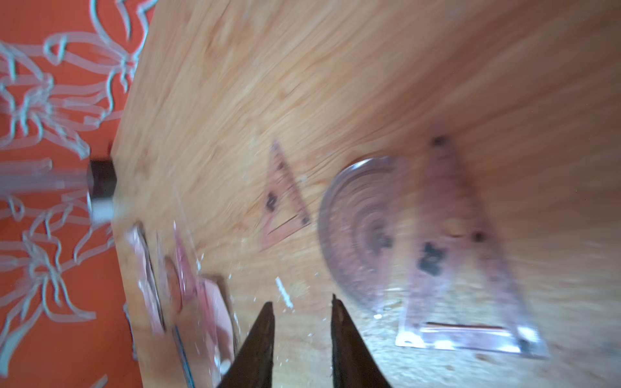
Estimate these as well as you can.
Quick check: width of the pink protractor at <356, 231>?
5.7 centimeters.

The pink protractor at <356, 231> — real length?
9.5 centimeters.

